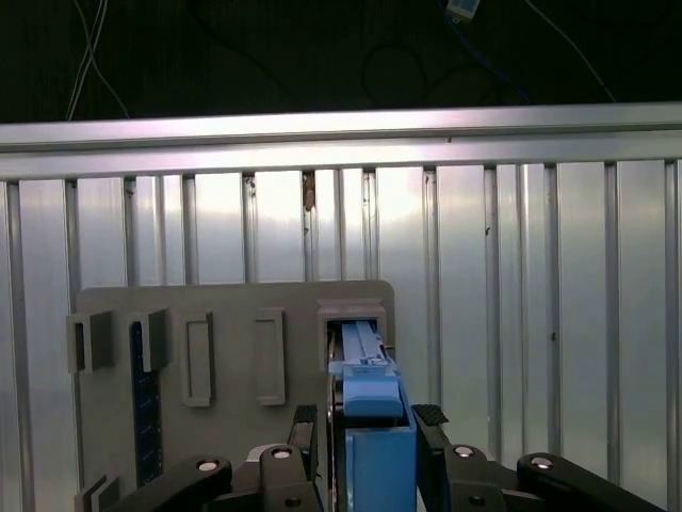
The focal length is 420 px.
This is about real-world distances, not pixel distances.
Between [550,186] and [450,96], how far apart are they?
901 millimetres

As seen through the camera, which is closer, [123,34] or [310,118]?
[310,118]

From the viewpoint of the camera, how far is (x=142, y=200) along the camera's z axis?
28.1 cm

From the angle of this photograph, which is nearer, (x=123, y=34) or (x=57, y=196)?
(x=57, y=196)

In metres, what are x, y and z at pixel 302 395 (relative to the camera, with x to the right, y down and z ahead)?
(-0.023, 0.087, 0.273)

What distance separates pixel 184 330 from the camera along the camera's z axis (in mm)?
265

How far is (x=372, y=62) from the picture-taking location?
1.084 m

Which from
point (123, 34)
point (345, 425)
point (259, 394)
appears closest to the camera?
point (345, 425)

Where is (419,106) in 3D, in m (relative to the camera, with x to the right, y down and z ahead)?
(0.209, -0.399, 1.090)

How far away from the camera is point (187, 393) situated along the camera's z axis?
0.870 feet

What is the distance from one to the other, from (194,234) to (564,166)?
0.819 feet

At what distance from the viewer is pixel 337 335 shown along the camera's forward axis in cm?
22.3

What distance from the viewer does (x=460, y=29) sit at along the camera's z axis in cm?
107.8

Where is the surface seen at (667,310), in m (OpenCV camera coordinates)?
(0.219, 0.033, 0.278)

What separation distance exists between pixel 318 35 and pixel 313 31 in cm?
1.5

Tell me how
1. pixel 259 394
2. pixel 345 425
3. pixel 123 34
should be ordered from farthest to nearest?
pixel 123 34 → pixel 259 394 → pixel 345 425

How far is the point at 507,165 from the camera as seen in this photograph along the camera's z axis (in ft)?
0.912

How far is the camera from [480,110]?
0.906 feet

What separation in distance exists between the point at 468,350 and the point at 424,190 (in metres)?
0.110

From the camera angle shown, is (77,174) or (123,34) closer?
(77,174)

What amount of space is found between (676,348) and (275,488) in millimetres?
300

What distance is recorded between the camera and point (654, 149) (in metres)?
0.274

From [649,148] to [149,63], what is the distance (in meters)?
1.167
